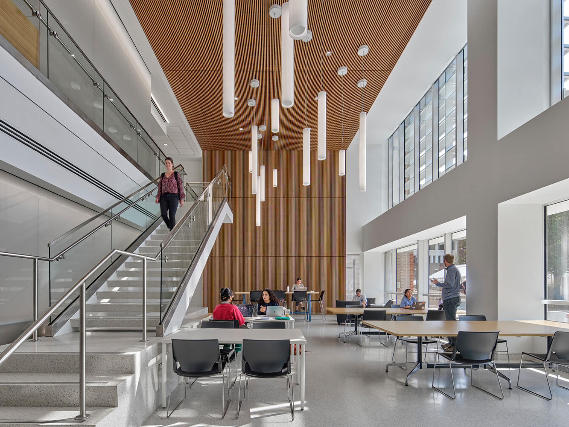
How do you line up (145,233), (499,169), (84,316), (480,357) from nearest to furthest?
(84,316)
(480,357)
(499,169)
(145,233)

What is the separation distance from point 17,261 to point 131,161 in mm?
3691

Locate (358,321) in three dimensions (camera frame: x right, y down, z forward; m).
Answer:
(1.63, 2.38, 9.28)

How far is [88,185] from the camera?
22.5 ft

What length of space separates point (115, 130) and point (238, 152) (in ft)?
25.3

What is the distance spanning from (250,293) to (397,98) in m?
7.40

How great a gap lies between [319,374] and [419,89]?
8.84 meters

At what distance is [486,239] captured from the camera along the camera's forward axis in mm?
7188

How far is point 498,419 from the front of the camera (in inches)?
161

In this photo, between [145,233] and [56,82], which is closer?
[56,82]

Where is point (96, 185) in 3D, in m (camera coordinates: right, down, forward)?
(-3.20, -0.47, 7.10)

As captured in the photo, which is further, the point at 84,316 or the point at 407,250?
the point at 407,250

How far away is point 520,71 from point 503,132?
1042mm

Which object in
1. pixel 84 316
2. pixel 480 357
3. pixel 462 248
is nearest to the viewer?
pixel 84 316

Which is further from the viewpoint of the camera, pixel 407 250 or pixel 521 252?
pixel 407 250

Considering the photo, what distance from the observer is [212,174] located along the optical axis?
15405 mm

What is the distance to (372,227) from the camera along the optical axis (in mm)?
14675

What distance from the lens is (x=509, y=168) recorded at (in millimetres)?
6536

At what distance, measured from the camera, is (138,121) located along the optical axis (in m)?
9.43

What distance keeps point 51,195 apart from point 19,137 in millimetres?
1713

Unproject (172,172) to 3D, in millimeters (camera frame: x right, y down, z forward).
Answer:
(-1938, -714, 7255)

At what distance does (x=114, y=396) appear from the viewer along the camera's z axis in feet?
11.4

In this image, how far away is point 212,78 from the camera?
9377 millimetres
